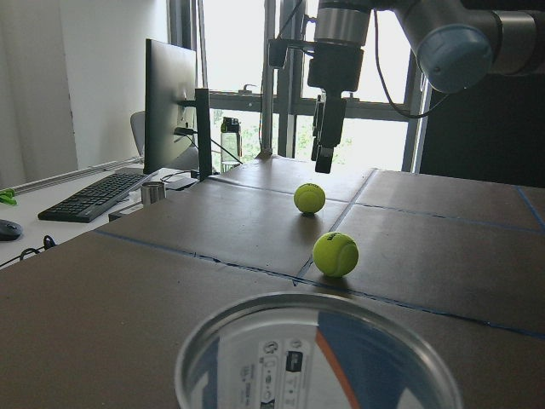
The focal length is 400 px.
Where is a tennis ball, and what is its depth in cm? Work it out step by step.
Position in the image: (335, 255)
Endpoints: (319, 238), (351, 270)
Span in pixels = sqrt((351 - 319)**2 + (270 - 238)**2) = 45 px
True span ~ 6.5 cm
Distance = focal length * true span / span in pixels = 400 * 6.5 / 45 = 57.8 cm
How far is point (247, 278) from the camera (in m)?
0.58
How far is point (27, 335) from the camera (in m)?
0.44
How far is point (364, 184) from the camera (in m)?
1.10
